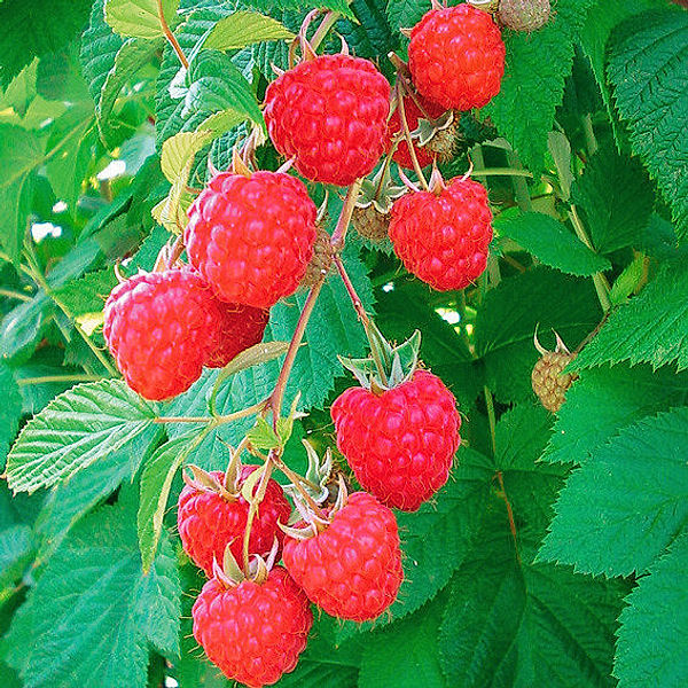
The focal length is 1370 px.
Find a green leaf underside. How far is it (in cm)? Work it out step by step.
Location: (77, 434)
Opposite edges: (7, 473), (140, 398)
Apparent size = sqrt((140 - 7)^2 + (473 - 398)^2) = 153 px
Real size ≈ 2.4 cm
Depth = focal length * real size / apparent size = 1370 * 2.4 / 153 = 21.5 cm
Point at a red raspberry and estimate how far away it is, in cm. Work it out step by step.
Location: (399, 438)
Opposite edges: (395, 388), (407, 510)
Apparent size = sqrt((407 - 395)^2 + (510 - 388)^2) = 123 px
Real size ≈ 1.9 cm
Depth = focal length * real size / apparent size = 1370 * 1.9 / 123 = 21.2 cm
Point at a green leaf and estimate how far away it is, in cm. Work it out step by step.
Location: (526, 622)
Opposite edges: (448, 606), (611, 640)
Apparent size = sqrt((611 - 448)^2 + (640 - 606)^2) = 167 px
Real size ≈ 3.4 cm
Depth = focal length * real size / apparent size = 1370 * 3.4 / 167 = 27.9 cm
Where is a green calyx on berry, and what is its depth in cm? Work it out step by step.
Location: (385, 361)
Opposite edges: (353, 374), (420, 346)
Apparent size = sqrt((420 - 353)^2 + (374 - 346)^2) = 73 px
Real size ≈ 1.2 cm
Depth = focal length * real size / apparent size = 1370 * 1.2 / 73 = 22.5 cm
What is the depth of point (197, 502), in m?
0.21
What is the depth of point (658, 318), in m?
0.25
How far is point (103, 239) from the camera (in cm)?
36.1
